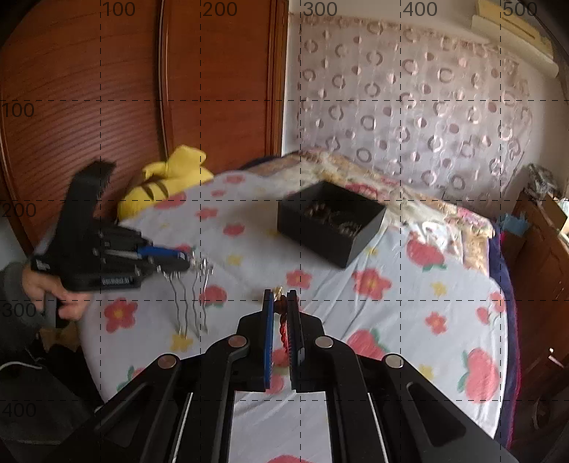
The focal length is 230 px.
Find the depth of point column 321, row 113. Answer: 2014 mm
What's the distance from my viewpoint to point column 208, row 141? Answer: 1011 mm
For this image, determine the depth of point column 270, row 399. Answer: 163 mm
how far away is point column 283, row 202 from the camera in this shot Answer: 340 mm
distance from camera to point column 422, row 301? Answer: 257 mm
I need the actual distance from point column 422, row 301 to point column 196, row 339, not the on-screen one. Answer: 287 mm
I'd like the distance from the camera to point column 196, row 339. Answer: 208 mm
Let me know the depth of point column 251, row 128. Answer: 1225 mm
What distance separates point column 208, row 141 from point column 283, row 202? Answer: 865 mm
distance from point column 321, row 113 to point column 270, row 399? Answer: 2306 mm
